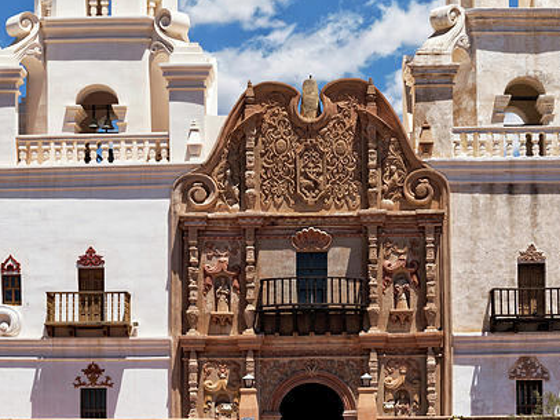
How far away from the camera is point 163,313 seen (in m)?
39.0

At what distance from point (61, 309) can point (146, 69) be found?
7.27 metres

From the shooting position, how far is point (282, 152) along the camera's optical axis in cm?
3957

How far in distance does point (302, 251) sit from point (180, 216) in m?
3.24

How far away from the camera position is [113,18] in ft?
136

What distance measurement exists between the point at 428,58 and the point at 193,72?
6179 mm

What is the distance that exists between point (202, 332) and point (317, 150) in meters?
5.54

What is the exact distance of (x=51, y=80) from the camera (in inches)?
1643

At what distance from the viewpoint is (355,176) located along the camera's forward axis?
39487 millimetres

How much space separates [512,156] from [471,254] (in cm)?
283

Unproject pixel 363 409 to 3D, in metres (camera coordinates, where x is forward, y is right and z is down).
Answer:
(35.34, 1.94, 4.61)

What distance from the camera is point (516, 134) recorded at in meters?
39.7

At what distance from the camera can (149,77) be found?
41942mm

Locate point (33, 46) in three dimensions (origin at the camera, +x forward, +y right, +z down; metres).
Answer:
(41.49, -6.73, -4.48)

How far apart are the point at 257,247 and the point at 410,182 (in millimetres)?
4277

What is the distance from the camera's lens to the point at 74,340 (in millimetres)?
38666

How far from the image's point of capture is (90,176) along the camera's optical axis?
39.4 metres

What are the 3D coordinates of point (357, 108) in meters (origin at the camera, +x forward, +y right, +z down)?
(39.61, 2.01, -2.66)
